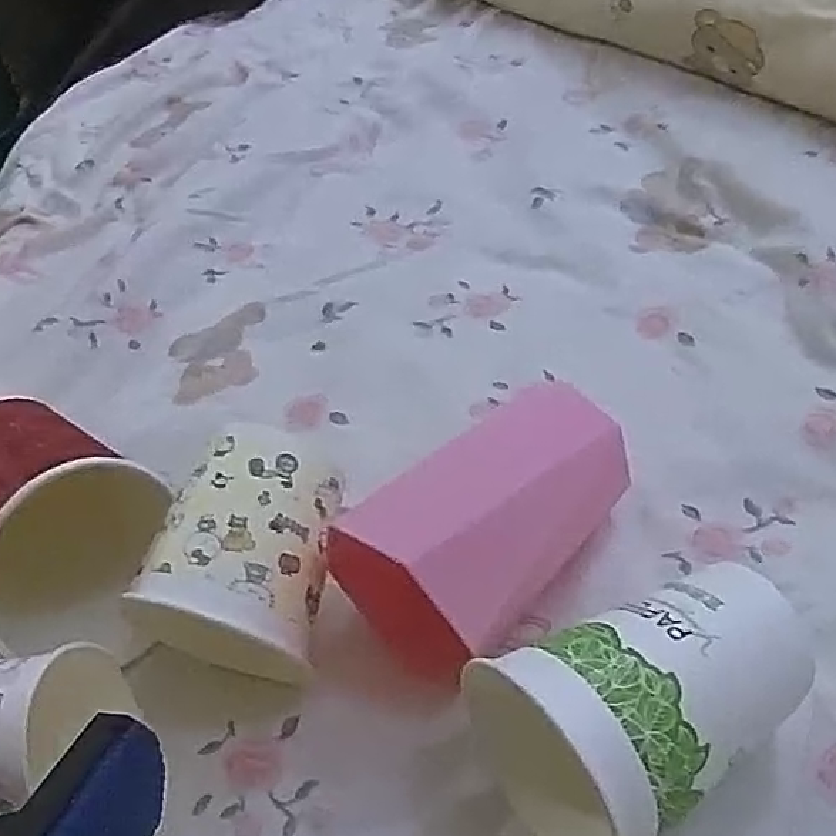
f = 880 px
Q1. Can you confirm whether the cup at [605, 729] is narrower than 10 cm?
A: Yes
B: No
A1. A

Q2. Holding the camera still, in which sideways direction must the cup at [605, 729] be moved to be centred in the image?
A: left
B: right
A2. A

